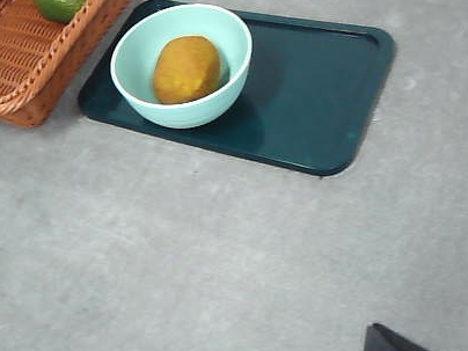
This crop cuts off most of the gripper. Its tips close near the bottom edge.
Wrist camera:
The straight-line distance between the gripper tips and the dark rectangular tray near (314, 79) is 39.4 cm.
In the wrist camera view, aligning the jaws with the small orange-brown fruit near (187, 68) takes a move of 1.2 cm right and 2.9 cm up.
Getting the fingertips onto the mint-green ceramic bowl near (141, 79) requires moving 2.8 cm left, 1.6 cm up and 38.7 cm forward.
